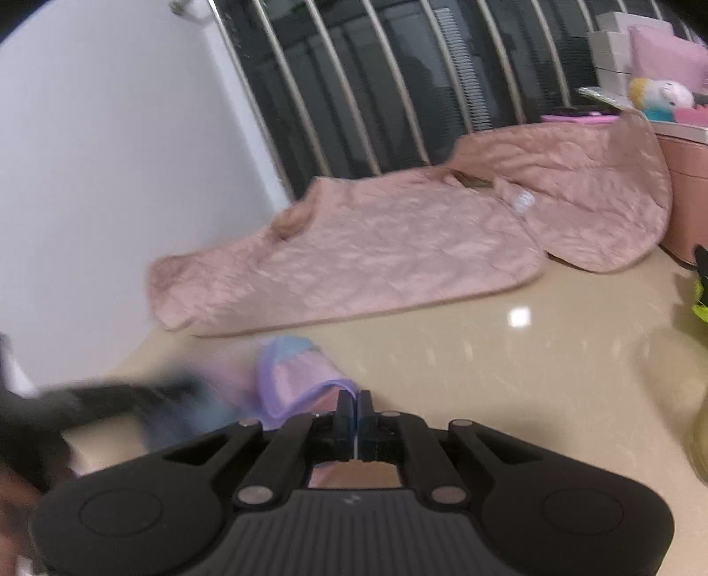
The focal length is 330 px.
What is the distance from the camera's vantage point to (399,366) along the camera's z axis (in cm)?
26.5

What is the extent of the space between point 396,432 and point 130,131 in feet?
2.739

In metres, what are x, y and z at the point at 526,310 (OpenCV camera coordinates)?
(0.153, -0.010, 0.264)

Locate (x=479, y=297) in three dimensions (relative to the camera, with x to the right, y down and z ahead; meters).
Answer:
(0.122, -0.023, 0.303)

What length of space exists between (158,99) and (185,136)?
0.140m

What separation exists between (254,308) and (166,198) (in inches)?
17.78

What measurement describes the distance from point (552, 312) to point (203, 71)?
1.102 m

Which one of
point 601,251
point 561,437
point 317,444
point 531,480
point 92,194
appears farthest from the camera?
point 92,194

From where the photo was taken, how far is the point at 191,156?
0.718 metres

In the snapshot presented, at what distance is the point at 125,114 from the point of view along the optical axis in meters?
0.515

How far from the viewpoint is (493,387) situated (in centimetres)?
21.2

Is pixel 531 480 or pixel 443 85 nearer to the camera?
pixel 531 480

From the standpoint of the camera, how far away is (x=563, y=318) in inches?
9.34

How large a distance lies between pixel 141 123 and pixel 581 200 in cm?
91.2

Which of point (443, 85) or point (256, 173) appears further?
point (256, 173)

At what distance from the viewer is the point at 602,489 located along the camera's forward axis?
46 mm

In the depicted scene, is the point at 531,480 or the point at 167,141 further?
the point at 167,141

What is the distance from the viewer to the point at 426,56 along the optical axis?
0.609 m

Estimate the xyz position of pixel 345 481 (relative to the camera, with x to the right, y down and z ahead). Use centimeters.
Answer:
(-0.4, 9.6, 18.2)

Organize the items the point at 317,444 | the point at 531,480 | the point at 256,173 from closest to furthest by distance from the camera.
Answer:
the point at 531,480, the point at 317,444, the point at 256,173

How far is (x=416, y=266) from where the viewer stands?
0.392m

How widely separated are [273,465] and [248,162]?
1.060 metres

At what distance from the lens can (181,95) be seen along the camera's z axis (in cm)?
66.0
